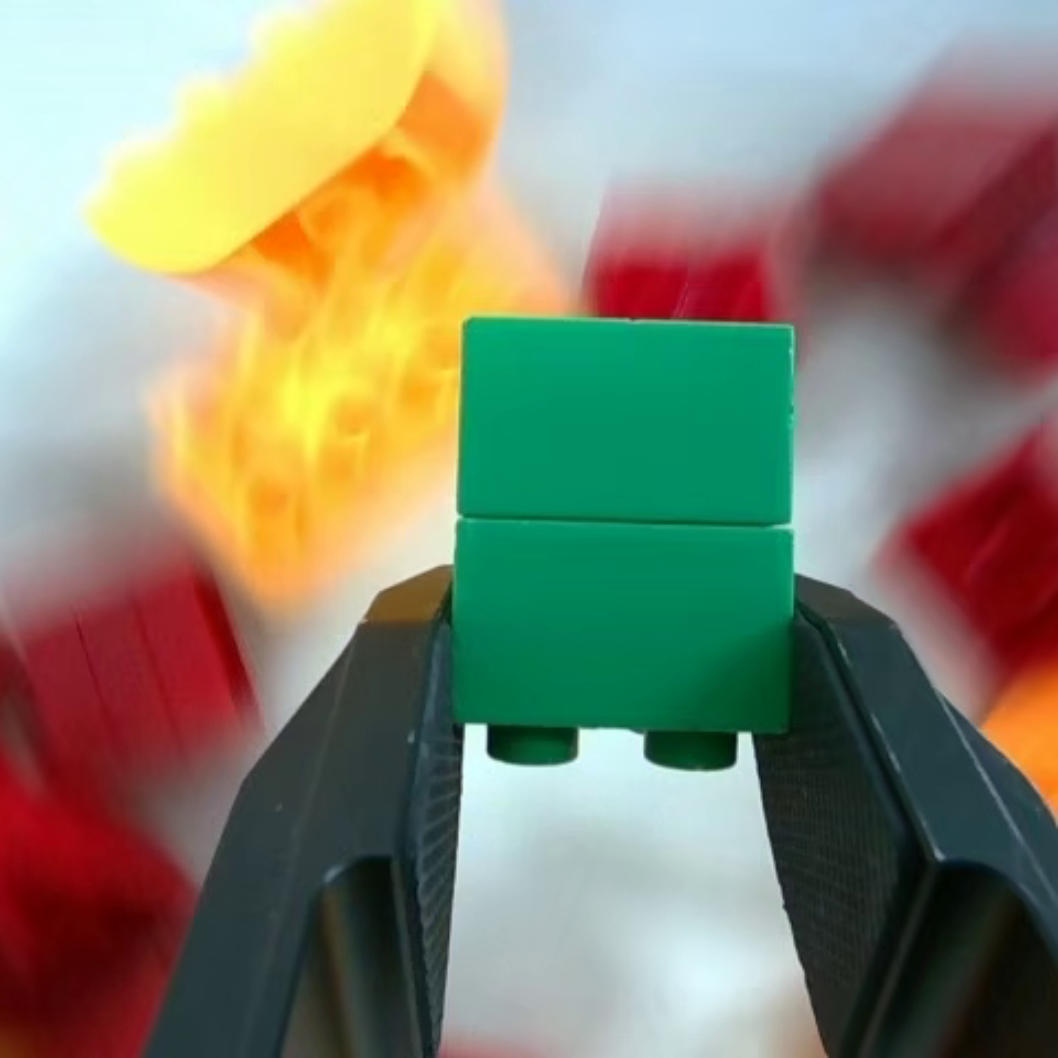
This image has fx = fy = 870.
Q: How much is the width of the green block at (x=594, y=419)? I need it in centimetres. Leave out the unit.
A: 2.0
Q: How long is it, the green block at (x=594, y=419)? I need it in centimetres. Leave out the unit.
A: 3.2
Q: If I'm looking through this camera, how far away is the green block at (x=594, y=419)? I need it in centimetres. Leave out the unit.
A: 8.6
